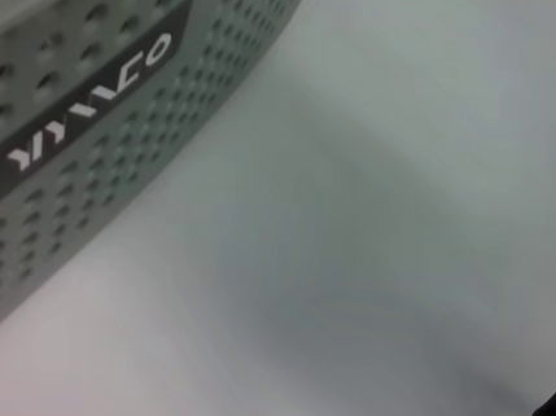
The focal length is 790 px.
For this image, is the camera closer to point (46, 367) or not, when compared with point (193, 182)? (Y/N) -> Y
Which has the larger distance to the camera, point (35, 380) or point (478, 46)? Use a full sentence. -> Between point (35, 380) and point (478, 46), the greater distance from the camera belongs to point (478, 46).
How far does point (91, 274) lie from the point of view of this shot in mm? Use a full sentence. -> Seen from the camera, point (91, 274) lies at a depth of 251 mm.
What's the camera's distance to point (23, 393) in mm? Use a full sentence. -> As far as I can tell, point (23, 393) is 228 mm from the camera.
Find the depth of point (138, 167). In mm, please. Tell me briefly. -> The camera's distance to point (138, 167) comes out to 227 mm.
